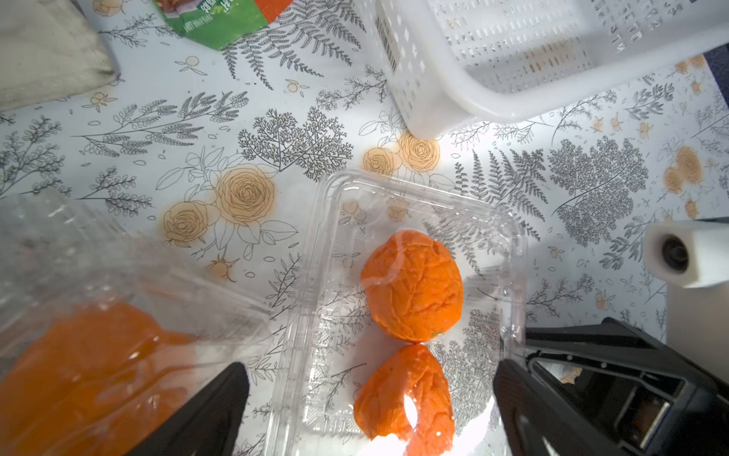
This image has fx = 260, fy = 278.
i need to know: does the barcode sticker @ (381, 21) go farther from the camera or closer to the camera when it's moved to the white basket @ (497, 60)?
Farther
quick check: the container @ (338, 344) to the left of gripper? (Y/N)
Y
Relative to the white basket @ (497, 60), tell me if the container @ (338, 344) is right or left in the image.
Left
Will the fingertips stop short of the container @ (338, 344) if the gripper is pushed forward 1 inch? (Y/N)
Y
Which side of the image would the barcode sticker @ (381, 21) move toward on its way to the white basket @ (497, 60), the left or the right?
Right
